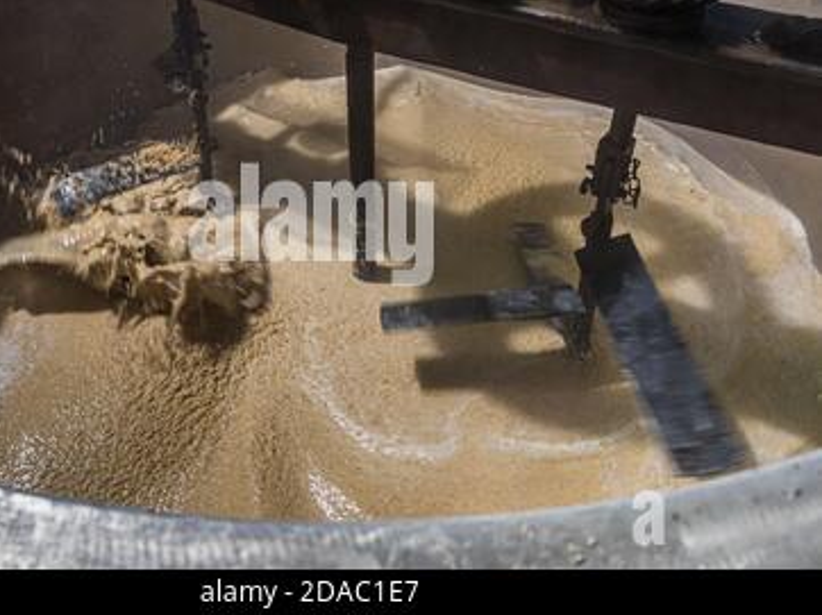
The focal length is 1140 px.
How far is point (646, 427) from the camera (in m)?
3.517
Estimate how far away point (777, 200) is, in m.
4.191
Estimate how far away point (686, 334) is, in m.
3.745
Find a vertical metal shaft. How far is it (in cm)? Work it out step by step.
Position in the image: (362, 141)
Opposite edges: (359, 44), (362, 277)
Apparent span = √((362 − 359)² + (277 − 44)²) = 233 px
Actual span ≈ 75.0 cm
Depth = focal length × actual span / apparent span = 1140 × 75.0 / 233 = 367.0 cm
